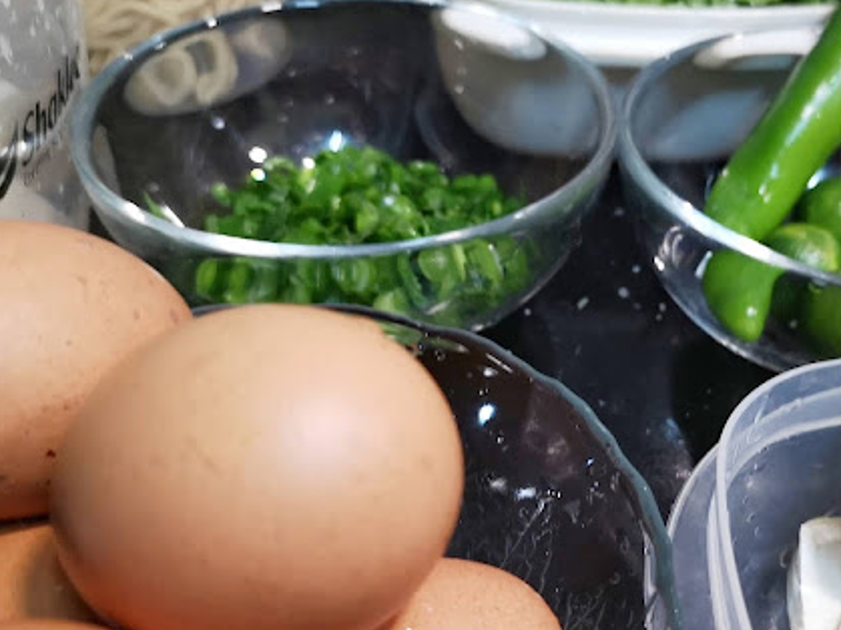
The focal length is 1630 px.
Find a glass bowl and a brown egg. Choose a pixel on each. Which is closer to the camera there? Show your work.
Glass bowl: at (338, 107), depth ≈ 38.3 cm
Brown egg: at (257, 486), depth ≈ 21.7 cm
Compare the depths: 21.7 < 38.3
Closer to the camera: brown egg
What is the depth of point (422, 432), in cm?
22.8
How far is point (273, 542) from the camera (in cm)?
21.7
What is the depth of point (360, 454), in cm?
22.1
